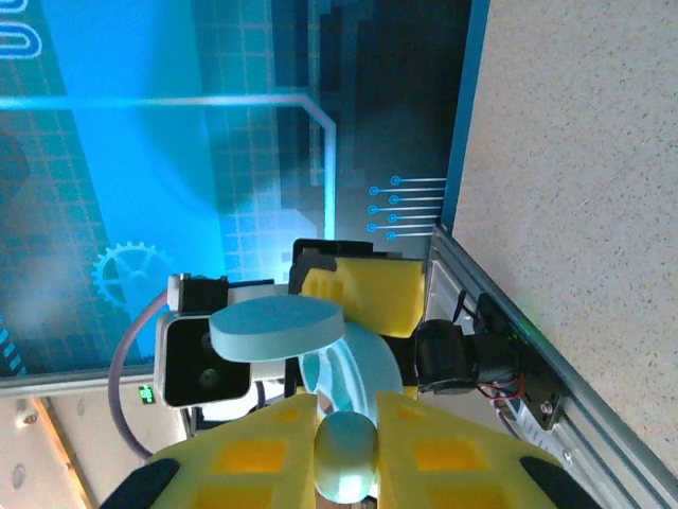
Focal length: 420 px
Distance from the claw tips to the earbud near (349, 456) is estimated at 1 centimetre.
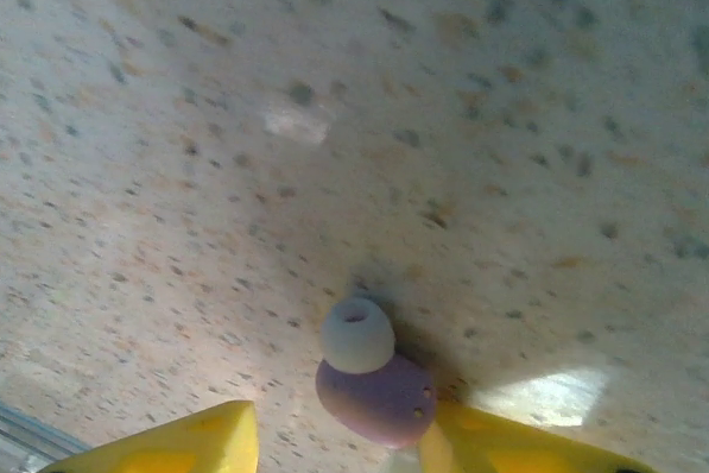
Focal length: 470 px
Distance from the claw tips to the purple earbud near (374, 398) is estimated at 2 centimetres.
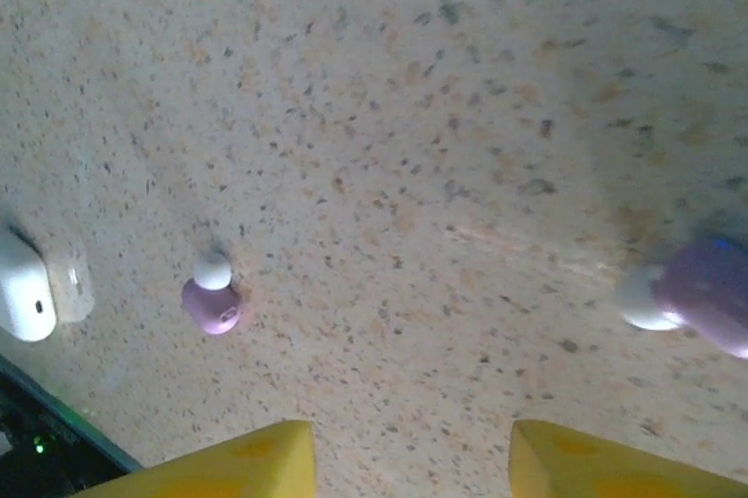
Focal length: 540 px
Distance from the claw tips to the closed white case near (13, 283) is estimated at 26 centimetres.
